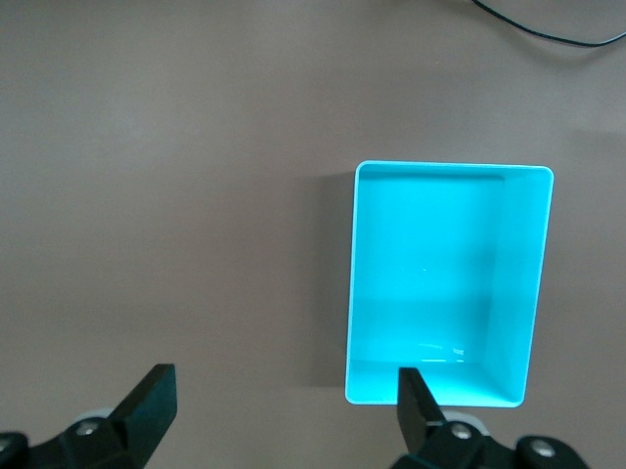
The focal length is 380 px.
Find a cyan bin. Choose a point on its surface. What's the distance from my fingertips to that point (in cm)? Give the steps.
Where the fingertips would meet: at (290, 373), depth ≈ 16.4 cm
Cyan bin: at (372, 283), depth ≈ 58.3 cm
Forward = object depth − fingertip depth = 58.3 − 16.4 = 41.9 cm
Right of the fingertips ≈ 9.8 cm
Down from the fingertips ≈ 1.4 cm
Distance = √(forward² + right² + down²) = √(41.9² + 9.8² + 1.4²) = 43.1 cm
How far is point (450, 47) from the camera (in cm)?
52.6
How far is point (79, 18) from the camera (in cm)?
52.0
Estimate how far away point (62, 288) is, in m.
0.58
